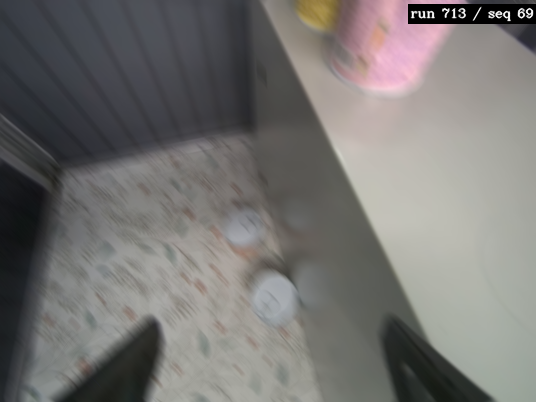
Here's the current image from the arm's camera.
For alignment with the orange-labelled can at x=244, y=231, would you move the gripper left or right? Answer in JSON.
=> {"result": "left"}
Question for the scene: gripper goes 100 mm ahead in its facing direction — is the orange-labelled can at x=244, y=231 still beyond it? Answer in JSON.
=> {"result": true}
